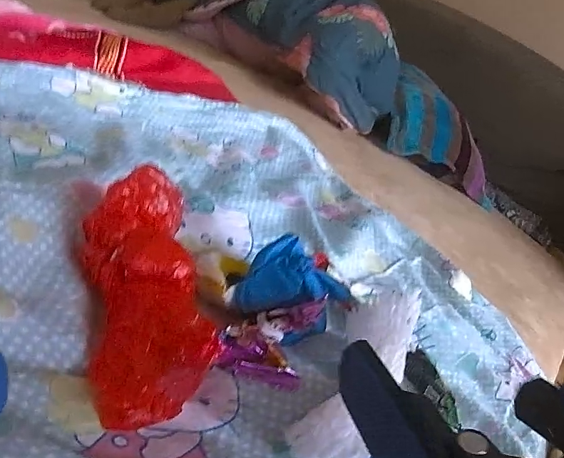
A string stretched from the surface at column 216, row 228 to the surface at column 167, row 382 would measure 0.179 metres.
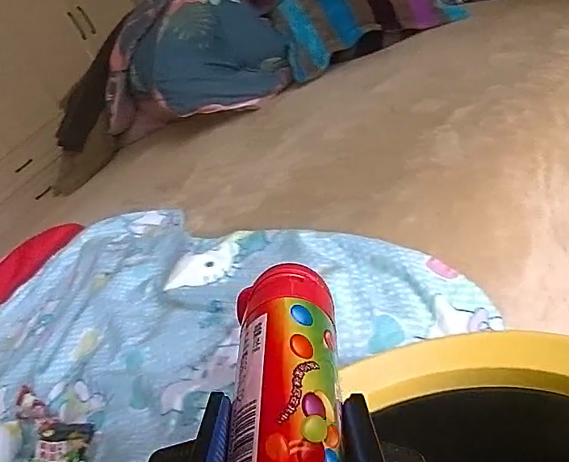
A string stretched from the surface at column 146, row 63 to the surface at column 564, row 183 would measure 1.140 metres.
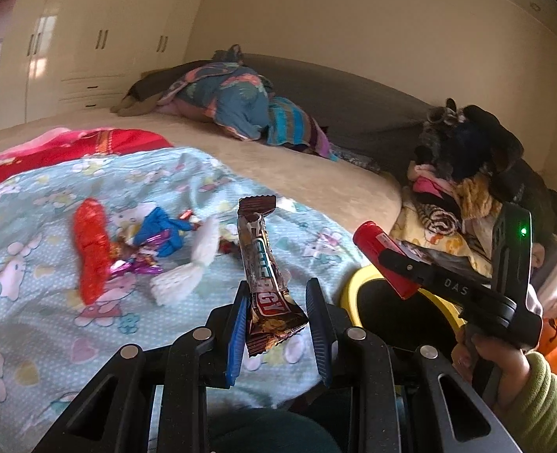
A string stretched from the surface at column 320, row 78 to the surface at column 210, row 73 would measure 0.871 metres.
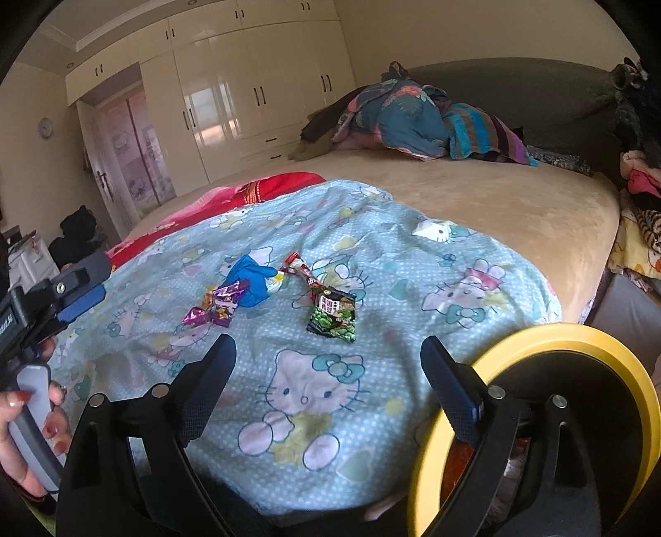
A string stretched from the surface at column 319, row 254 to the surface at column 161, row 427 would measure 0.342 metres.
